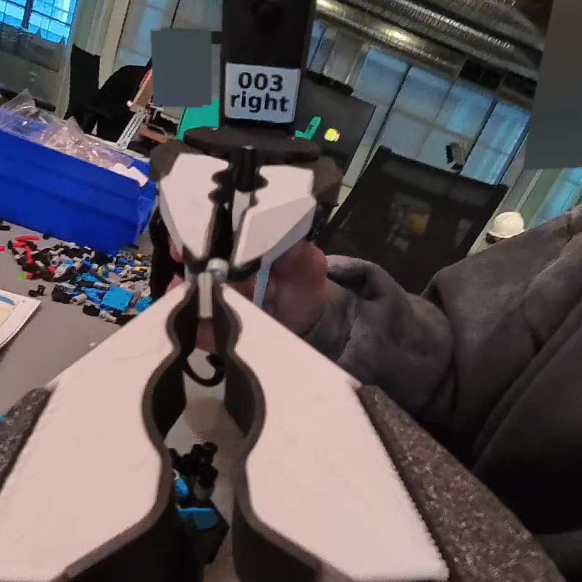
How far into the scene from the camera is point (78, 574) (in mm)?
57

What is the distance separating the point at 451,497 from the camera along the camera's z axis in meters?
0.08

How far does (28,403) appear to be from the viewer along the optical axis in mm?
83

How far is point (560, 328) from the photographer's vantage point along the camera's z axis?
1.246ft

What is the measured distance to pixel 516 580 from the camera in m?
0.07

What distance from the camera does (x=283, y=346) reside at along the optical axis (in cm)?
10.6

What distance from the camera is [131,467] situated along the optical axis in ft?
0.24

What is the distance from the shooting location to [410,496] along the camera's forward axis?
0.246 ft

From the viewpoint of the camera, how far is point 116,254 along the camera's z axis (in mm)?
612
